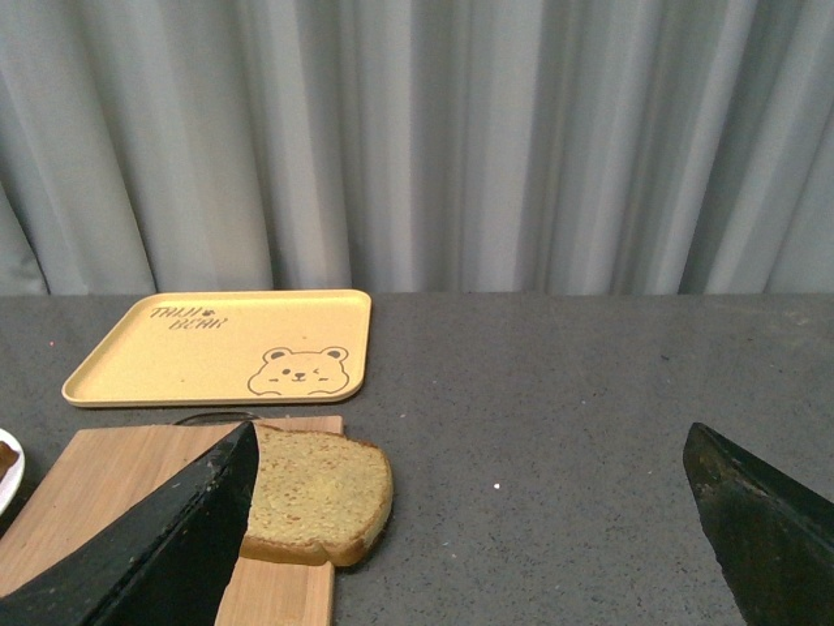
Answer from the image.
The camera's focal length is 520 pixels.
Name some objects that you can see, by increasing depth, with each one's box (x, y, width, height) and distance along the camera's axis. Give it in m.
bread slice: [241, 421, 151, 145]; 0.384 m
white plate: [0, 429, 25, 86]; 0.402 m
brown food piece: [0, 441, 20, 40]; 0.422 m
wooden cutting board: [0, 416, 343, 210]; 0.428 m
yellow tray: [63, 290, 308, 117]; 0.612 m
gray curtain: [0, 0, 834, 295]; 0.632 m

